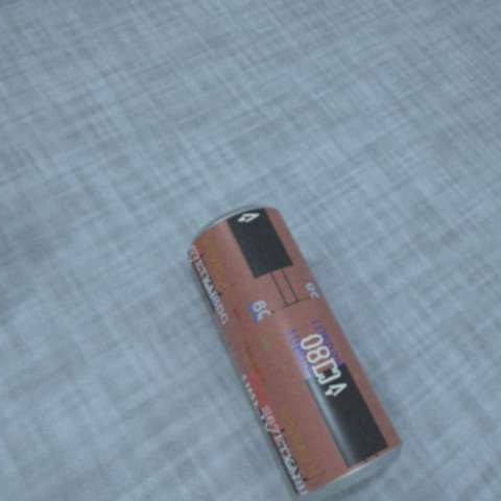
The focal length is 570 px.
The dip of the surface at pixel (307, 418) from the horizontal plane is 30°.
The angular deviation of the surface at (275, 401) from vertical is 36°.
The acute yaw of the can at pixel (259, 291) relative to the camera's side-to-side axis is 65°.
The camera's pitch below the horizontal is 63°.
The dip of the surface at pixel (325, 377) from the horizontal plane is 1°.
